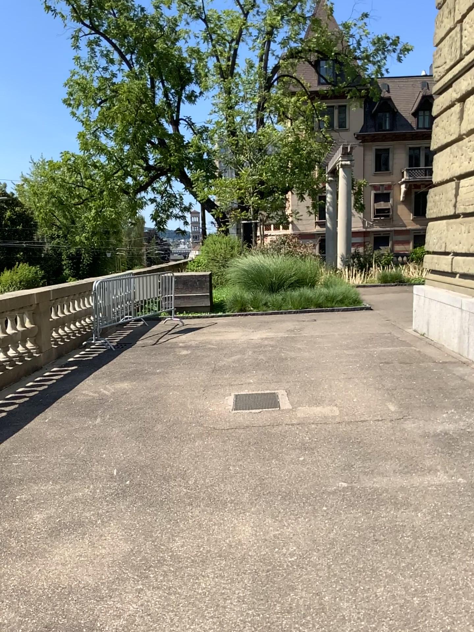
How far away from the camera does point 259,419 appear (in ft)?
15.2

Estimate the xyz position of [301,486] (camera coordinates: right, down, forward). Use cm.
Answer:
(41, 111, 328)

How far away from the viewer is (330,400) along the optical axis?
16.2 feet

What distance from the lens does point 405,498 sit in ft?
9.97

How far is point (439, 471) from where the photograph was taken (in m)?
3.33

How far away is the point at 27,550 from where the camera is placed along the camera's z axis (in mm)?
2744

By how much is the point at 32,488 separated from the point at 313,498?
182 cm

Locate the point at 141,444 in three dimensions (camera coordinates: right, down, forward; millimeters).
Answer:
(-770, 1094, 4230)

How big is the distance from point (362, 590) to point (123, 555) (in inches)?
46.5

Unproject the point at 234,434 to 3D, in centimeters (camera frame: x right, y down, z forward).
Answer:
(-1, 103, 430)

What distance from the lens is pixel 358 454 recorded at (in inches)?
146

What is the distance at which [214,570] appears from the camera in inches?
97.6

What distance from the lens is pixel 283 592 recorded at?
227 centimetres

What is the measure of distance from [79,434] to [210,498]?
1.73m

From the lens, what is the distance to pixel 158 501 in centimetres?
321
